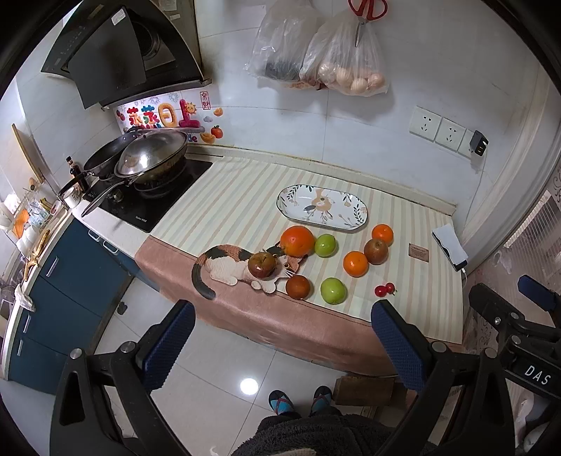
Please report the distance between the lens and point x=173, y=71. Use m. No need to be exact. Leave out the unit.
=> 0.52
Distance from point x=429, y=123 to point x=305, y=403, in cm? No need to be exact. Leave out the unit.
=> 138
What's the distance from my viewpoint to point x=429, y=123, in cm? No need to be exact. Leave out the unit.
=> 47
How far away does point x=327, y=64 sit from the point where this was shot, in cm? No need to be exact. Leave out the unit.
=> 40
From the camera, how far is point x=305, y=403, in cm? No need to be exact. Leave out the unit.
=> 93
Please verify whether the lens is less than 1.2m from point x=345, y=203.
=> Yes.
